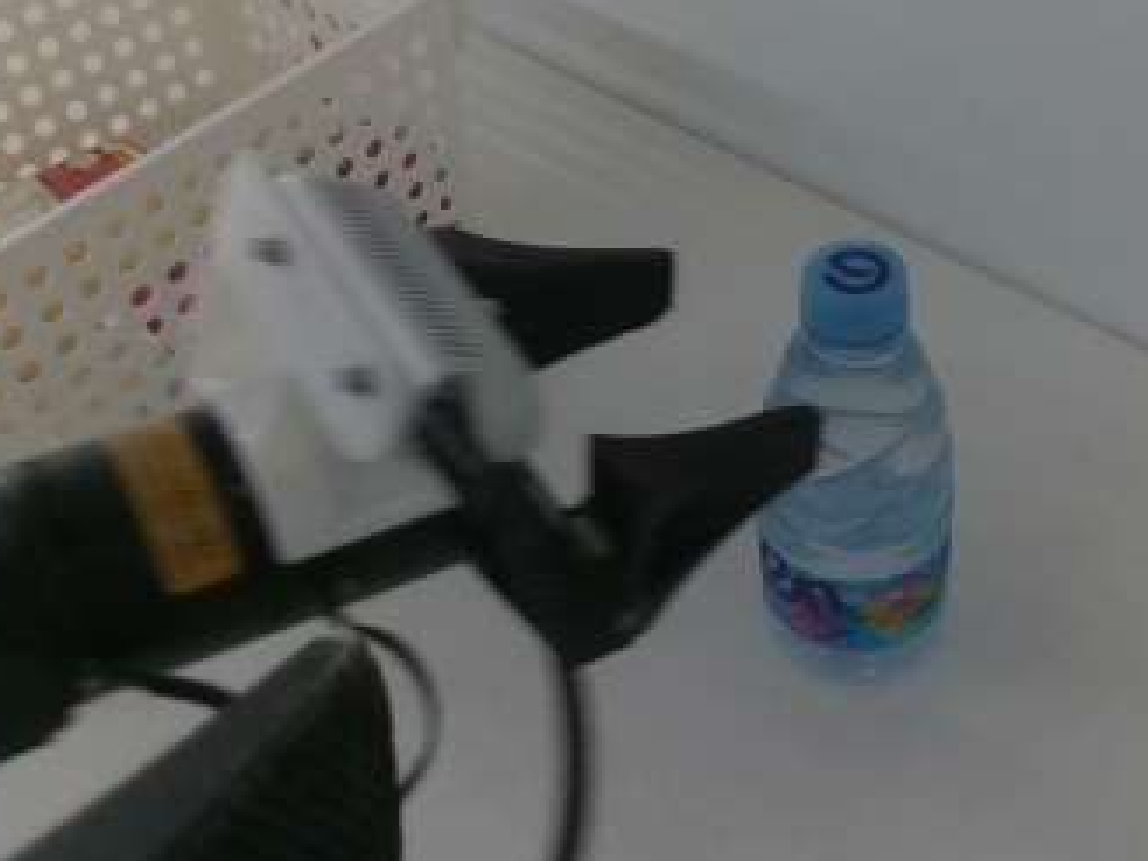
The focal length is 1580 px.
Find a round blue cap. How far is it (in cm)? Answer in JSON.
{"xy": [855, 271], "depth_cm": 44.9}
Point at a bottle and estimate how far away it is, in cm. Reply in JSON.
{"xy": [855, 533], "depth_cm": 49.0}
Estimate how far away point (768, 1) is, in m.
0.695
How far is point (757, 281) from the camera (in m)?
0.705
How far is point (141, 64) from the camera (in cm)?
71.6
